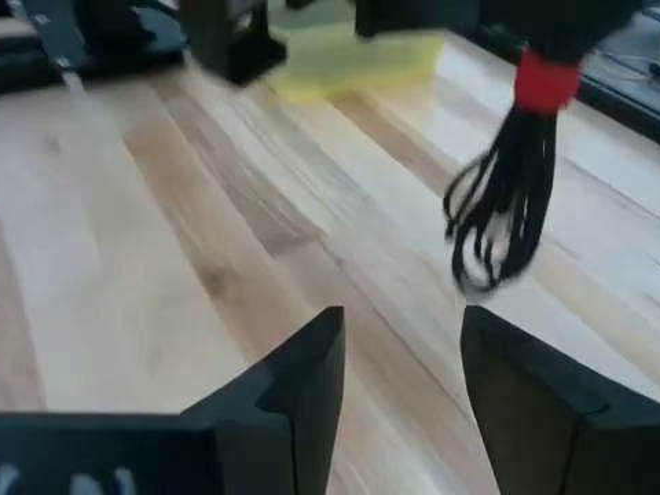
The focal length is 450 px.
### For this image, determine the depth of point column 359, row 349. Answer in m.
0.238

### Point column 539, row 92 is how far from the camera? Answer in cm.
15.8

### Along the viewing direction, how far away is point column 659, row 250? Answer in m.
0.288

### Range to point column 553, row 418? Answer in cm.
6.1

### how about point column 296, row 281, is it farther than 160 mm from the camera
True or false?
True.

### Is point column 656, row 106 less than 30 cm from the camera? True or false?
False.

